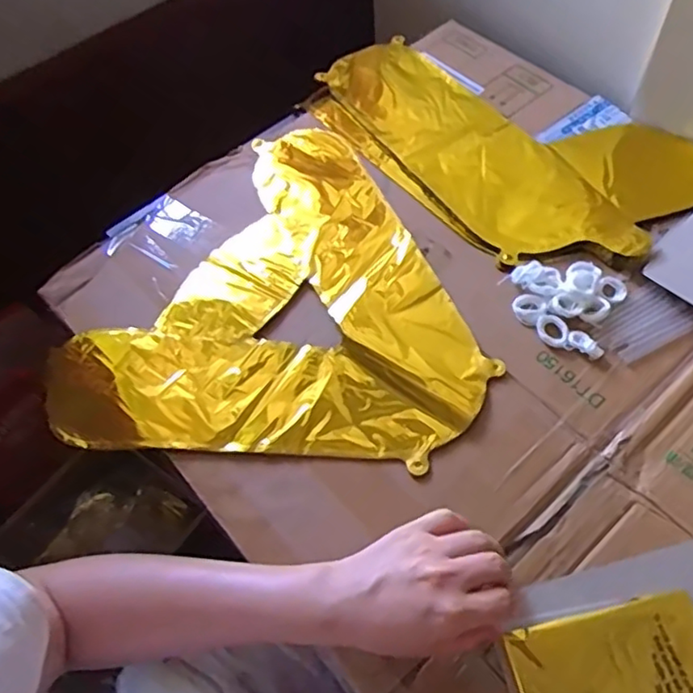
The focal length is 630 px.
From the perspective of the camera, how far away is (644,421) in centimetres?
49.5

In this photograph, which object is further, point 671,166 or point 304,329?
point 671,166

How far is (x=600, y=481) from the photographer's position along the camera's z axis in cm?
47.3

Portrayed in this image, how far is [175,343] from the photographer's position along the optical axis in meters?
0.559

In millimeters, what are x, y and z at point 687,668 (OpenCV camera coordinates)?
(217, 204, 401)

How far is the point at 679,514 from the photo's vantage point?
456 mm

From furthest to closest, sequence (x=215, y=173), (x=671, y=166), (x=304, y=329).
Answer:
(x=215, y=173), (x=671, y=166), (x=304, y=329)

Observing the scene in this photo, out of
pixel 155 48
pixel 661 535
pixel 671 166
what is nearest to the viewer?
pixel 661 535

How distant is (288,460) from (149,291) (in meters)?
0.266

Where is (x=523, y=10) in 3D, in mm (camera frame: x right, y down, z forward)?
(315, -596, 1121)

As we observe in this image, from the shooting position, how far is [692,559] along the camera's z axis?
43.6cm

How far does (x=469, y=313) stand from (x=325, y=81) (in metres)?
0.358

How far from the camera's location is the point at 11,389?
1.036m

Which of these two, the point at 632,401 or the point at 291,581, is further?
the point at 632,401

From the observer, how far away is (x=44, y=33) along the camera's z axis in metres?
0.876

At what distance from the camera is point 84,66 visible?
918 millimetres

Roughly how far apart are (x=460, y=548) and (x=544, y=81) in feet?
1.830

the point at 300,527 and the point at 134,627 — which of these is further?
the point at 300,527

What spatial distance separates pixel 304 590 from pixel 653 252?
417mm

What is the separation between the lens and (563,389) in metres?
0.514

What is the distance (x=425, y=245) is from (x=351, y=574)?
31.9cm

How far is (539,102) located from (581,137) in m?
0.070

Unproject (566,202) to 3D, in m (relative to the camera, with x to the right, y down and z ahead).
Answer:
(0.210, -0.138, 0.603)
